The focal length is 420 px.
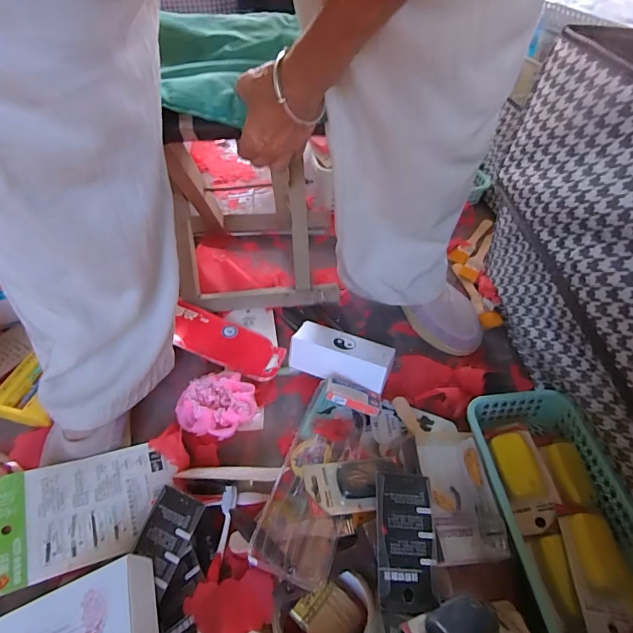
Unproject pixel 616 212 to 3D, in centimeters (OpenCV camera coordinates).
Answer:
(26.7, -9.2, 37.5)

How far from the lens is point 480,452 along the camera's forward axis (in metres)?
0.465

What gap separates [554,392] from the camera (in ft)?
1.694

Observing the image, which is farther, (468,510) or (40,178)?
(468,510)

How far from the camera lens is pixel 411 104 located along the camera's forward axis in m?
0.394

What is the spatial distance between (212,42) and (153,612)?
0.599m

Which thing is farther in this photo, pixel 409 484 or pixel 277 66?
pixel 409 484

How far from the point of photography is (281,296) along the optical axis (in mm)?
644

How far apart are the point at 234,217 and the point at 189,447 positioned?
446 millimetres

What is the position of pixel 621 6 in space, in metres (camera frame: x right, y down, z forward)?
(0.470, -0.479, 0.650)

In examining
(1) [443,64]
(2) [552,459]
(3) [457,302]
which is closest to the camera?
(1) [443,64]

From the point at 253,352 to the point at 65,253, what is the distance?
289 millimetres

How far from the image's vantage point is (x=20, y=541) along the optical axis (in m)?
0.395

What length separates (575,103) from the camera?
0.432 m

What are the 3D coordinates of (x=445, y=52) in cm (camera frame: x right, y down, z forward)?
(10.8, -22.0, 35.1)

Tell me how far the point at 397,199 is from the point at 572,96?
0.660ft

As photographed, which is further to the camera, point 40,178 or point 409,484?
point 409,484

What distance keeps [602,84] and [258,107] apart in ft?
1.062

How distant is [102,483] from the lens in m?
0.446

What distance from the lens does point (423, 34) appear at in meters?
0.347

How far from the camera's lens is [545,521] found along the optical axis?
42.7cm

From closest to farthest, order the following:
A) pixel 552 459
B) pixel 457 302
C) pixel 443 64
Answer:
pixel 443 64, pixel 552 459, pixel 457 302

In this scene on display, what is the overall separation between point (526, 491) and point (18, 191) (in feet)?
1.730
